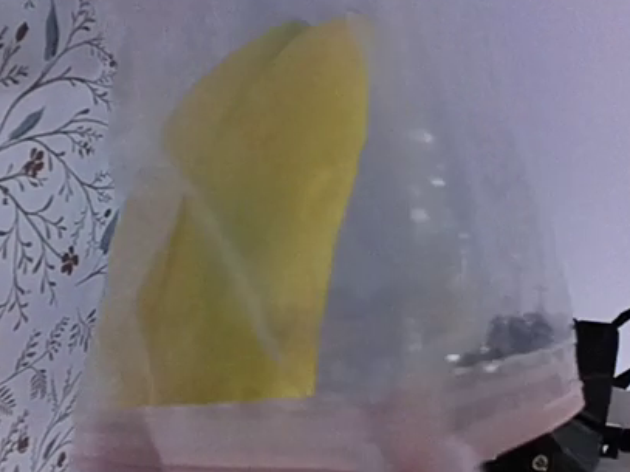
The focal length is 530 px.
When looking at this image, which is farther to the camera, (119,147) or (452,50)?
(452,50)

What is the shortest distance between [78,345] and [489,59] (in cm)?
48.2

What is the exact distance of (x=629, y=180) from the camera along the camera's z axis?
539 millimetres

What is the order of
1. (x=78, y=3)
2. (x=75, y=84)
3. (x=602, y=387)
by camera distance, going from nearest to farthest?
(x=602, y=387)
(x=78, y=3)
(x=75, y=84)

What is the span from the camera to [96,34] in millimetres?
271

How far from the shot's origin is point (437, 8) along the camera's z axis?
52.3 cm

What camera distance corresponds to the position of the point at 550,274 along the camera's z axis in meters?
0.584

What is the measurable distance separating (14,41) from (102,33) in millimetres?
78

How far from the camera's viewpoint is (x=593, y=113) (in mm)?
526

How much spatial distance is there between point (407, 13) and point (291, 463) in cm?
53.9

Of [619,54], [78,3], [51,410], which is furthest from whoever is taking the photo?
[619,54]

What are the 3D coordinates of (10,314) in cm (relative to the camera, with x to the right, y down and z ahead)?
(-16.3, 4.2, 24.9)

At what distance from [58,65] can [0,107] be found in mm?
47

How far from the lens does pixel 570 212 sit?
561mm

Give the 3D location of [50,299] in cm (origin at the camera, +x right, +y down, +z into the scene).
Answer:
(-15.8, 3.8, 28.8)

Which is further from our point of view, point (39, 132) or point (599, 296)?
point (599, 296)

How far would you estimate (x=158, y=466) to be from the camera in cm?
7.7

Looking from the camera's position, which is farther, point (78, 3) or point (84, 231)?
point (84, 231)

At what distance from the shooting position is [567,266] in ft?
1.895

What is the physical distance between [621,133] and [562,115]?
0.078 m

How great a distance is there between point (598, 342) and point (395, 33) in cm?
43.1

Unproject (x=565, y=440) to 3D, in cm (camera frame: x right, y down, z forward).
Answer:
(8.7, 7.3, 16.2)

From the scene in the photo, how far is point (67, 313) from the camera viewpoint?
1.013 ft
